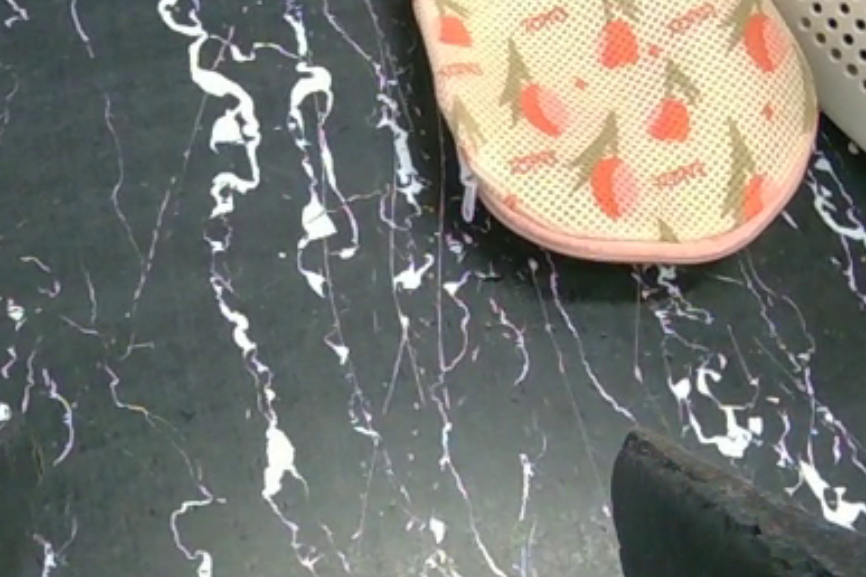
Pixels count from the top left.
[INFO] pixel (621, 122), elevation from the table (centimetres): 4.1
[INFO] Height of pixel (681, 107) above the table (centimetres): 4.7
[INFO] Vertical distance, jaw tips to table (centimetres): 22.9
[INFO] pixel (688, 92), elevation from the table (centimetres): 4.9
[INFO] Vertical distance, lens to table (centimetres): 37.3
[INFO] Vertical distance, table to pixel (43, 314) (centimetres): 0.0
